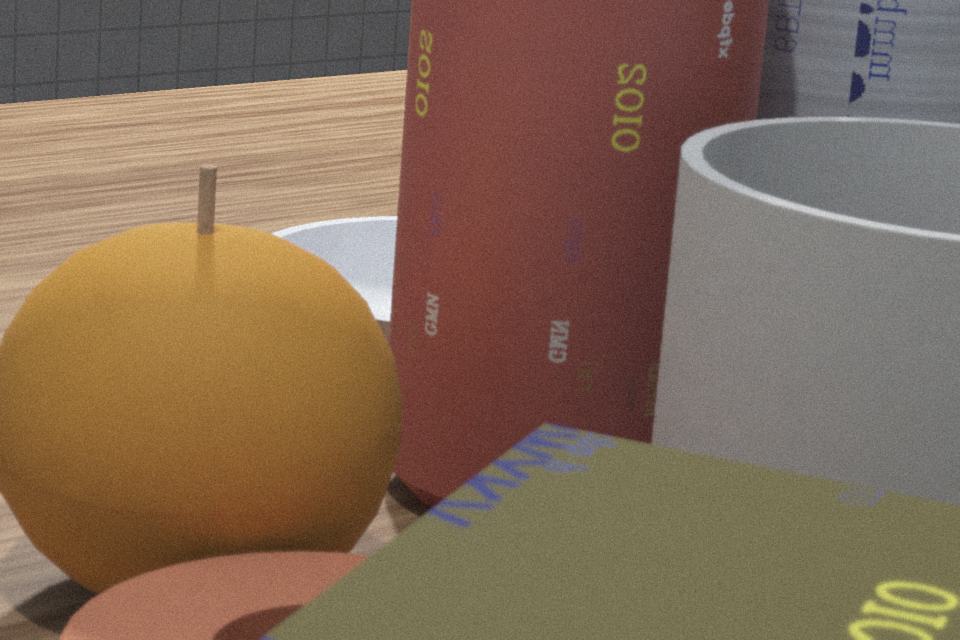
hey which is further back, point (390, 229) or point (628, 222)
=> point (390, 229)
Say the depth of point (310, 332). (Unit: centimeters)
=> 35.7
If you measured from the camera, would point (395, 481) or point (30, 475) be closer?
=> point (30, 475)
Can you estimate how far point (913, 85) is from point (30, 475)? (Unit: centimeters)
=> 17.3
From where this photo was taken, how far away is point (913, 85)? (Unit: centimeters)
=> 43.4
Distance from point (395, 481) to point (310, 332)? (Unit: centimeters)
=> 9.0
